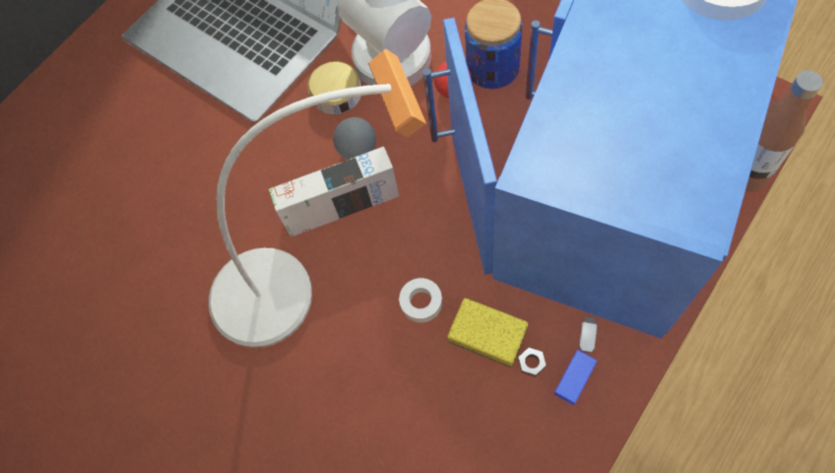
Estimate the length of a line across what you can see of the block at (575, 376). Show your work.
Actual size ~ 6.8 cm
Opposite edges: (564, 399), (587, 354)
Apparent size = sqrt((587 - 564)**2 + (399 - 354)**2) = 51 px
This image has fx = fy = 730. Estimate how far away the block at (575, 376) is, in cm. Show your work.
Distance from the camera = focal length * actual size / apparent size = 730 * 6.8 / 51 = 97.3 cm
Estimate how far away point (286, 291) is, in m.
1.057
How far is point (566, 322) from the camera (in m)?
1.022
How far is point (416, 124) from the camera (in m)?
0.732
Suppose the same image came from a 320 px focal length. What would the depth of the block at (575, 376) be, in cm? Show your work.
Distance from the camera = focal length * actual size / apparent size = 320 * 6.8 / 51 = 42.7 cm
